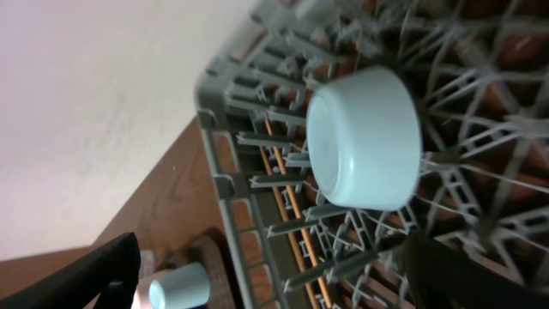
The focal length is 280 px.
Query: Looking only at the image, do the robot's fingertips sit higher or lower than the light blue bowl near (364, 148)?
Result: lower
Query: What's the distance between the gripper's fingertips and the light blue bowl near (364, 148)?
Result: 11.4 centimeters
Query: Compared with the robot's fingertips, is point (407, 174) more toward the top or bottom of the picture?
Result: top
